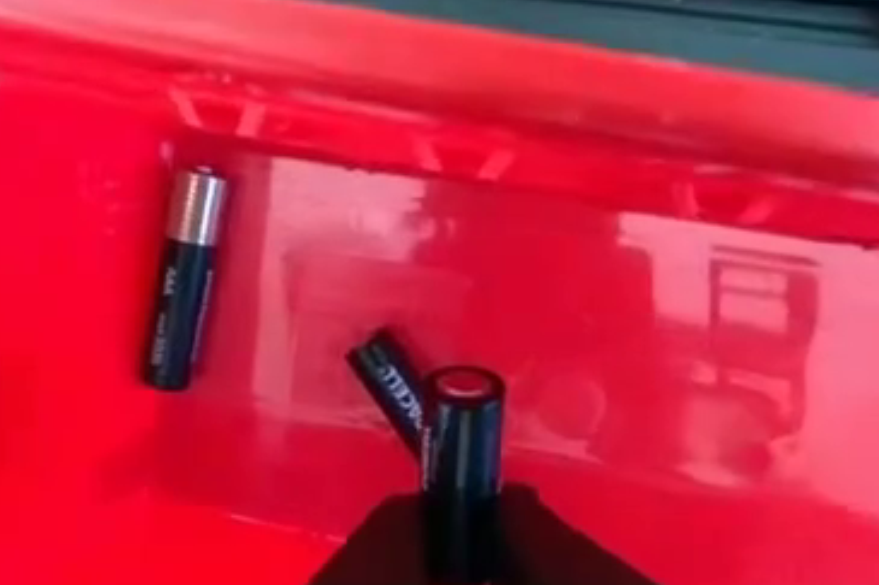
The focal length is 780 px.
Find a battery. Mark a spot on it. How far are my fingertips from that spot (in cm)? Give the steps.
Where the fingertips would meet: at (459, 534), depth ≈ 10.9 cm
Battery: at (184, 280), depth ≈ 15.3 cm
Forward = object depth - fingertip depth = 15.3 - 10.9 = 4.4 cm
Right of the fingertips ≈ -5.0 cm
Down from the fingertips ≈ -4.2 cm
Distance = sqrt(forward^2 + right^2 + down^2) = sqrt(4.4^2 + (-5.0)^2 + (-4.2)^2) = 7.9 cm
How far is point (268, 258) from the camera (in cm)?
15.5
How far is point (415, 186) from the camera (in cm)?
14.7
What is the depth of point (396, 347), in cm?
15.3
